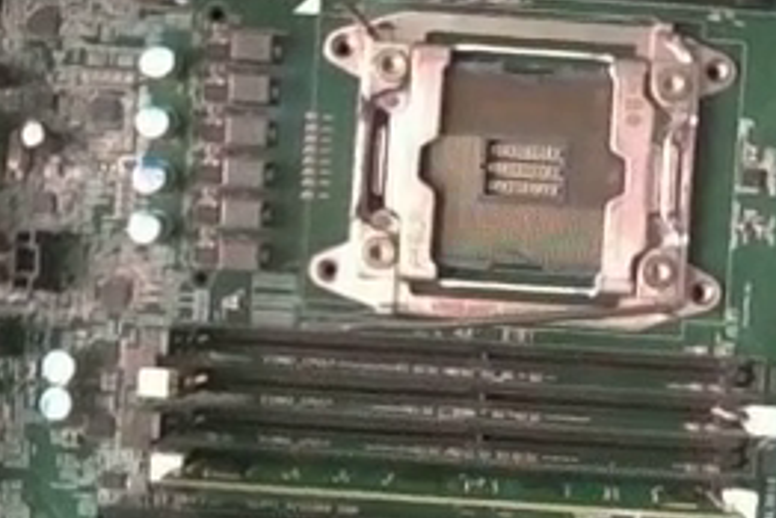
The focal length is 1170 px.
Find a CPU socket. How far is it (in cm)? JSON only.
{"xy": [525, 146], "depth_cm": 29.5}
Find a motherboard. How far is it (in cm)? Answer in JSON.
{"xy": [457, 241], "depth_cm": 29.5}
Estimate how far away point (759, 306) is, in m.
0.299
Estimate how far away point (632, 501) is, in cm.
29.8
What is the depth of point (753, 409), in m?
0.285
